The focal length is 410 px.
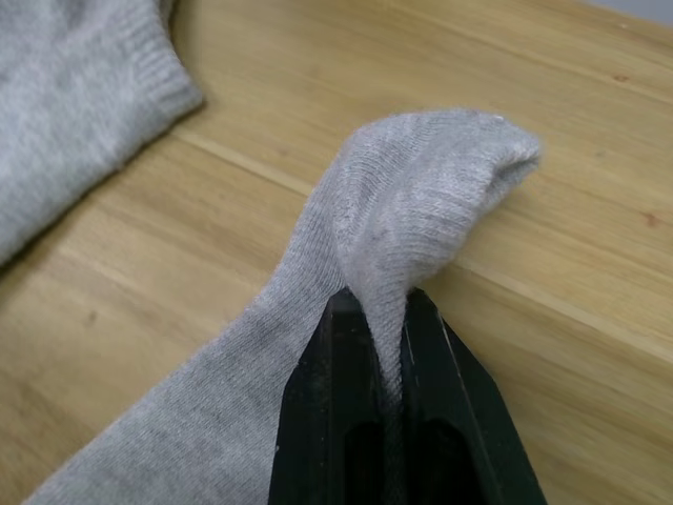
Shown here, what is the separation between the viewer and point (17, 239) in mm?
115

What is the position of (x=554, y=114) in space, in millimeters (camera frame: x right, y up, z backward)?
(69, 44, -130)

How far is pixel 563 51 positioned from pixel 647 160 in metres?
0.047

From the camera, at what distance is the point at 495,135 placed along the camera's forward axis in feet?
0.270

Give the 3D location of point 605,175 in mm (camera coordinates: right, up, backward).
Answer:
(80, 23, -121)

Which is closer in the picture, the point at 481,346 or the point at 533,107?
the point at 481,346

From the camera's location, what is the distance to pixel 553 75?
0.444ft

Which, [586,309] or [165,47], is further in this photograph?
[165,47]

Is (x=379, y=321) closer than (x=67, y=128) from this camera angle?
Yes

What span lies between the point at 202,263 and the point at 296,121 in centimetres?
5.4

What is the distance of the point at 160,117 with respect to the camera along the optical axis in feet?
0.415

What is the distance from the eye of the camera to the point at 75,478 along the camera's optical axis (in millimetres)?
83

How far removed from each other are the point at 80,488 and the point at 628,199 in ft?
0.507

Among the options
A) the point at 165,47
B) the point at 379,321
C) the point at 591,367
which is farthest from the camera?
the point at 165,47

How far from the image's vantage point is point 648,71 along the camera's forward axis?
0.133m

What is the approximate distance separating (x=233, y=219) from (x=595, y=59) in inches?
5.13

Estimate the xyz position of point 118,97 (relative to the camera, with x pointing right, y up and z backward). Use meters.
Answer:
(-0.067, 0.048, -0.125)

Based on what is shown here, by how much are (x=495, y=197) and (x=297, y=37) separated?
9.5cm

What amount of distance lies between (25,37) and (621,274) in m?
0.196

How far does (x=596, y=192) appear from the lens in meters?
0.119

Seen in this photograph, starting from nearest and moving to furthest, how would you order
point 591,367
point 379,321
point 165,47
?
1. point 379,321
2. point 591,367
3. point 165,47

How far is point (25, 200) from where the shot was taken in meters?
0.115

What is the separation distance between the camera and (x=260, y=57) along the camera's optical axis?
140mm
